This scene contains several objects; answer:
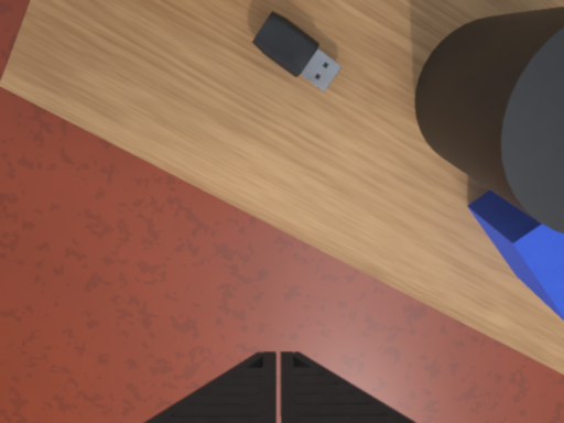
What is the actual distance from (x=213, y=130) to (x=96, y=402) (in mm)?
152

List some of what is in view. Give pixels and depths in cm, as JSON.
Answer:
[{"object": "plug", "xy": [295, 51], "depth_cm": 18.9}, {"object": "cylinder", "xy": [501, 107], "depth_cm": 12.9}, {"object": "cube", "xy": [524, 247], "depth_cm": 17.9}]

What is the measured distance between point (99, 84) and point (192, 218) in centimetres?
6.7

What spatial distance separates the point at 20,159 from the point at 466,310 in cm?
21.3

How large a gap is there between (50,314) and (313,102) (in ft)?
0.516

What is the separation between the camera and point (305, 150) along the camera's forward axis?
8.32 inches

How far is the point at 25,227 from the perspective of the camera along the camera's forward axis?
22.0 cm

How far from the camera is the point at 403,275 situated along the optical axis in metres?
0.231

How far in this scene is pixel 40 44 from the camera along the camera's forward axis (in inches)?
7.70

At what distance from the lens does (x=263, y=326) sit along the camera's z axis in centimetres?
23.9

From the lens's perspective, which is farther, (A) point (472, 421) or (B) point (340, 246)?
(A) point (472, 421)

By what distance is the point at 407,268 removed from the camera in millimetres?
230

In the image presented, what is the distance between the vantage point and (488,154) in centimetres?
13.9

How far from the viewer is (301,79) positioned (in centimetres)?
20.2

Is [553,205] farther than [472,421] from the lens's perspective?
No

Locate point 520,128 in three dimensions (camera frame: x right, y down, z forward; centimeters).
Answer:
(6.1, -2.1, 12.8)

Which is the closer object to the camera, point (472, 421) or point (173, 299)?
point (173, 299)

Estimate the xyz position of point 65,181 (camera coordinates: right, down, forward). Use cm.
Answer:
(-9.4, -1.3, 21.4)
